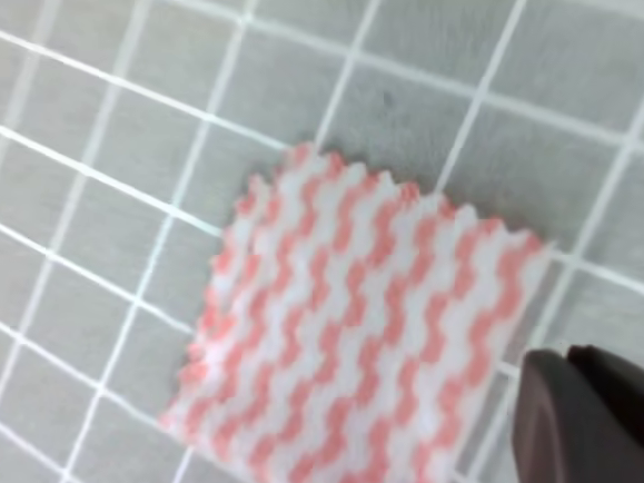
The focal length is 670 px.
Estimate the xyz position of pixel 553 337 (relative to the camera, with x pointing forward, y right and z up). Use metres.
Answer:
(0.211, 0.071, -0.030)

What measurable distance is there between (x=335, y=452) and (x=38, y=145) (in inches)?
7.25

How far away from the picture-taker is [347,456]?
0.230 meters

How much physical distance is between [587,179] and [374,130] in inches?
2.81

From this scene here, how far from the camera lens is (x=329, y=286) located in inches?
9.41

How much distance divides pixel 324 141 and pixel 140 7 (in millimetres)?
103

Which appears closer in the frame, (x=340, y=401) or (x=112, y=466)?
(x=340, y=401)

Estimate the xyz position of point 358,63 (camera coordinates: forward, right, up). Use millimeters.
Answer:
(243, 13, 63)

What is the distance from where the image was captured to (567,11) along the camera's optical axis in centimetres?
21.8

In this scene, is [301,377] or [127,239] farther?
[127,239]

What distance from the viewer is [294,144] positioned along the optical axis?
250mm

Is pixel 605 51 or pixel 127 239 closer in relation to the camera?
pixel 605 51

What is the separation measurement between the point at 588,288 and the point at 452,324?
42 millimetres

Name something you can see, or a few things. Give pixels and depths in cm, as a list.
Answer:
- towel [357, 338]: 23.3 cm

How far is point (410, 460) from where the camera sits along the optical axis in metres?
0.223

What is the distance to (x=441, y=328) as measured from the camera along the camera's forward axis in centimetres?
22.3

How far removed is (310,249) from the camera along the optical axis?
0.797 feet

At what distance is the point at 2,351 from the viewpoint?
29.3 cm
